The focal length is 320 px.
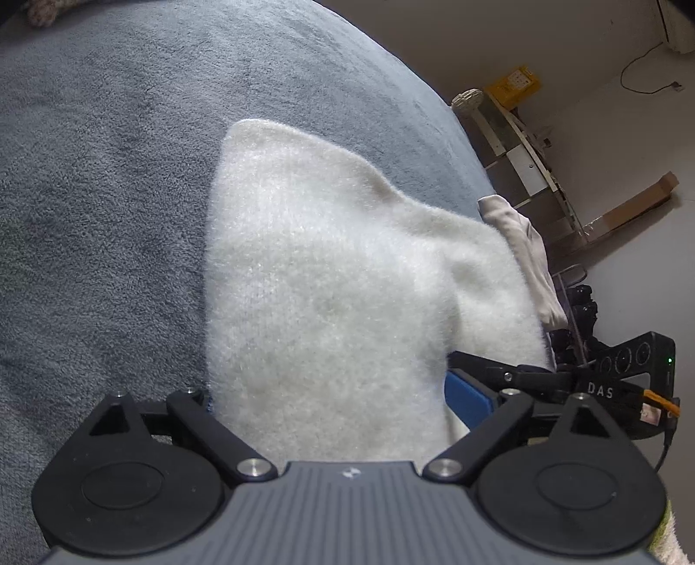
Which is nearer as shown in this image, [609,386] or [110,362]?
[110,362]

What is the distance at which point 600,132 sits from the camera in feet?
4.252

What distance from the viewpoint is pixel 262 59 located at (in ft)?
0.881

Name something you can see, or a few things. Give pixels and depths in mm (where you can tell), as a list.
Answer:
- fluffy white garment (330, 270)
- grey-blue blanket (109, 196): 124 mm
- beige cloth (526, 248): 498 mm
- cardboard box (630, 204)
- shelf (521, 144): 1252 mm

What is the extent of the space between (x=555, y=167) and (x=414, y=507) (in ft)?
6.697

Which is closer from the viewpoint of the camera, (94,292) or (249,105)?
(94,292)

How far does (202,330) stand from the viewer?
142 mm

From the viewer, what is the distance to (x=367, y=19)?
112.4 centimetres

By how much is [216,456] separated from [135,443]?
2.1cm

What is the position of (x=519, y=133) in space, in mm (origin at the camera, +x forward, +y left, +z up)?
(1247, -805, 774)

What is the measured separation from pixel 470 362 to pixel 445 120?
0.774 metres

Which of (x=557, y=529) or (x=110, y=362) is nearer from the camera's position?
(x=557, y=529)

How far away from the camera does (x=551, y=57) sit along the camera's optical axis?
1193 millimetres

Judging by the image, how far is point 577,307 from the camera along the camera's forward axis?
1171 millimetres

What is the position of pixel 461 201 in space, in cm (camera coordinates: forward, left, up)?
(47.6, -17.6, 15.0)

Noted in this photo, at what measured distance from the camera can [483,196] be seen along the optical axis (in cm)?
63.4

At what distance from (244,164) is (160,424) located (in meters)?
0.133

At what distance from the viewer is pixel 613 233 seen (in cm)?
125.2
